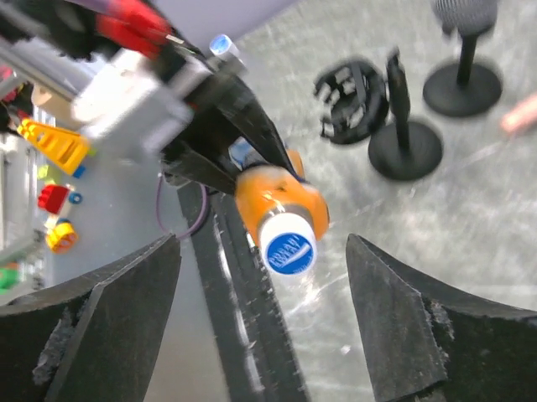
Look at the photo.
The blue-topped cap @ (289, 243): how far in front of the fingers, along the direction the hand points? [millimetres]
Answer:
11 millimetres in the pointing direction.
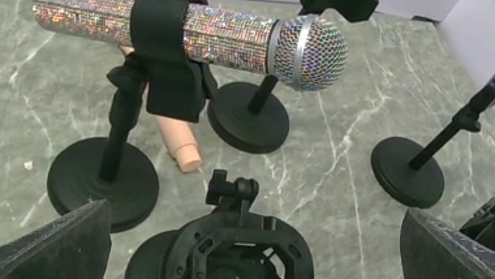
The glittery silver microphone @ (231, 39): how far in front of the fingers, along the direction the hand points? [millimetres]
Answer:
190 millimetres in the pointing direction.
